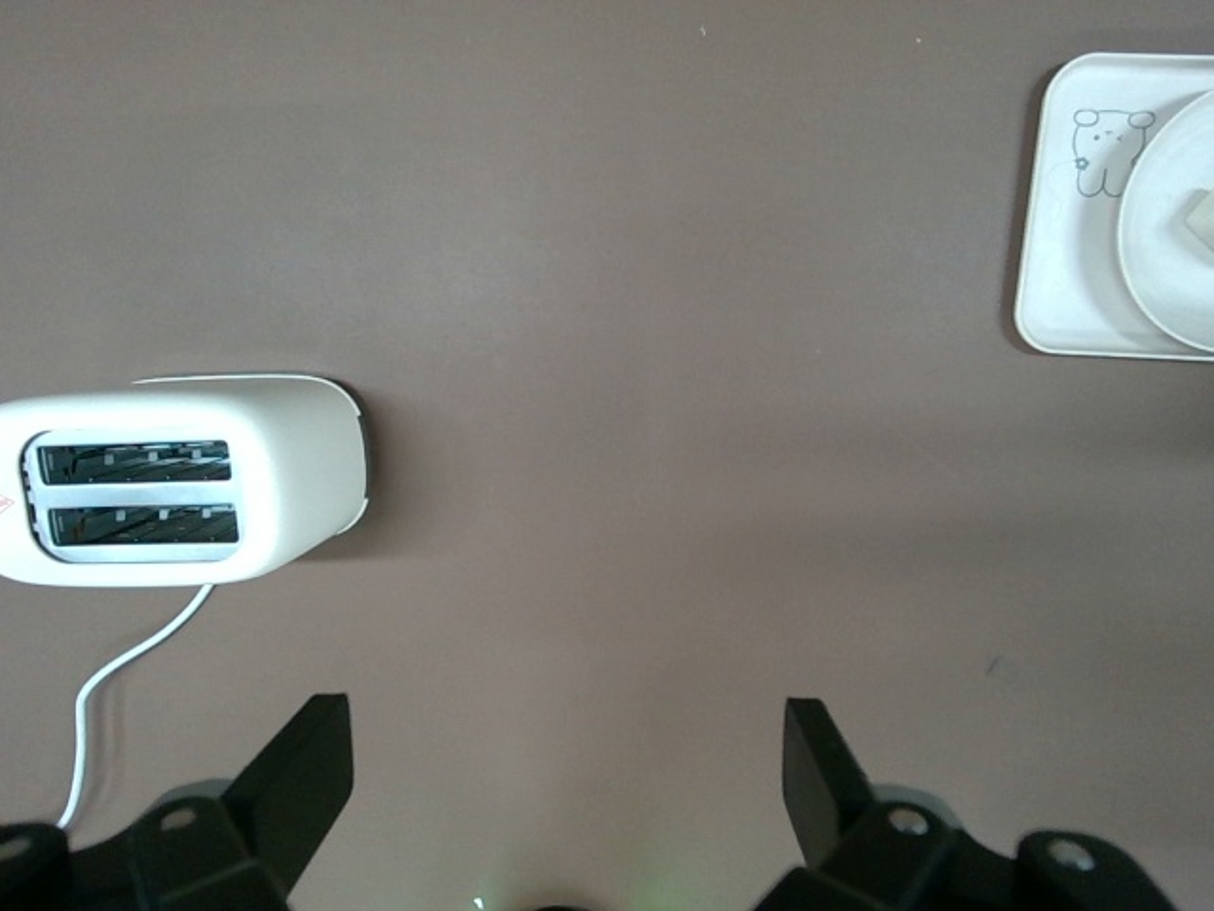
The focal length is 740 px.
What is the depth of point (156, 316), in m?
0.611
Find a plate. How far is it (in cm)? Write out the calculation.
Location: (1161, 255)
Opposite edges: (1165, 124), (1165, 333)
Size in the image = 333 - 124 = 209 px
Real size ~ 15.7 cm
Distance from the camera = focal length * real size / size in the image = 740 * 15.7 / 209 = 55.6 cm
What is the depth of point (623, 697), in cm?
65.2
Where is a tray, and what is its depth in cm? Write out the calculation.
Location: (1063, 285)
Opposite edges: (1114, 54), (1114, 355)
Size in the image = 355 - 54 = 301 px
Real size ~ 22.6 cm
Distance from the camera = focal length * real size / size in the image = 740 * 22.6 / 301 = 55.6 cm
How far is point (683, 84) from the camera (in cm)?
56.8
